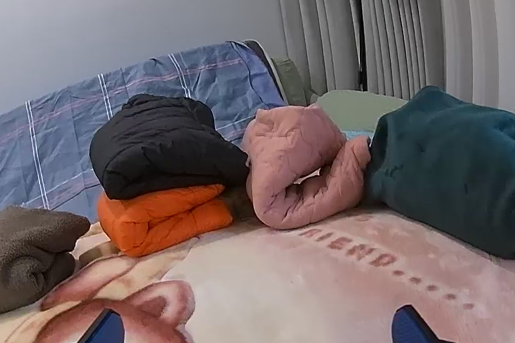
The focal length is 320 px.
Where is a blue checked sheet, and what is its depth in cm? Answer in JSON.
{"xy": [65, 129], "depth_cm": 96.8}
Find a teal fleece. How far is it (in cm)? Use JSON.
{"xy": [464, 170], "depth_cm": 32.7}
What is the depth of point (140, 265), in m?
0.444
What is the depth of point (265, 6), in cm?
138.8
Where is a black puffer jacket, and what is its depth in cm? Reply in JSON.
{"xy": [165, 149], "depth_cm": 46.7}
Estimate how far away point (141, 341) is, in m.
0.301
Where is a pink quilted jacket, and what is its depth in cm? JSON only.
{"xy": [300, 170], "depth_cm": 49.9}
